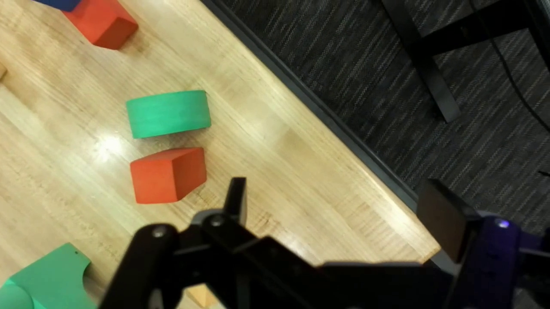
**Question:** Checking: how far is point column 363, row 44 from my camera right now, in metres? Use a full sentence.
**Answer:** The range from the camera to point column 363, row 44 is 1.24 metres.

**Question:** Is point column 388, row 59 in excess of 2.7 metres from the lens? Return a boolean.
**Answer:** False

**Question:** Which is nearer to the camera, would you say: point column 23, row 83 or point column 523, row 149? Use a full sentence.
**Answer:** In the comparison between point column 23, row 83 and point column 523, row 149, the closer to the camera is point column 23, row 83.

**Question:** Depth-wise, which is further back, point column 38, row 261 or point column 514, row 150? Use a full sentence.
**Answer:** Checking point column 38, row 261 against point column 514, row 150, the farther from the camera turns out to be point column 514, row 150.

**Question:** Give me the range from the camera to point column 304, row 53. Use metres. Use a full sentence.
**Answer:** Along the camera's viewing axis, point column 304, row 53 is 1.28 metres out.

